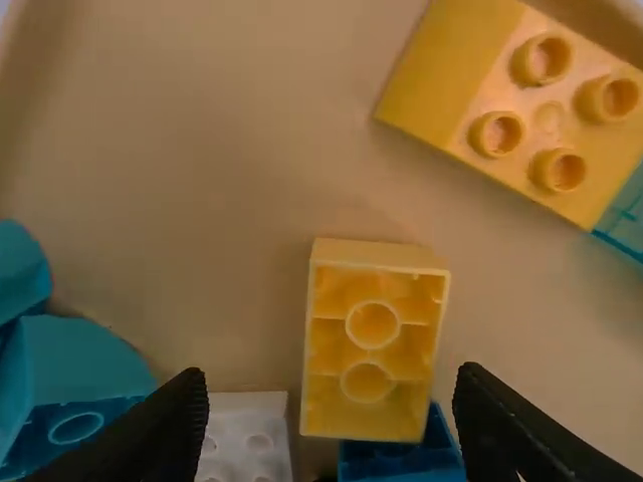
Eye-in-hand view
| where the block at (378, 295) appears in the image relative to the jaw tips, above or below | above |
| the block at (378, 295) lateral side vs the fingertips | right |
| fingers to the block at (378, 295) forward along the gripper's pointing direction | 11 mm |
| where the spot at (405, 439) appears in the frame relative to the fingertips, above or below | below |
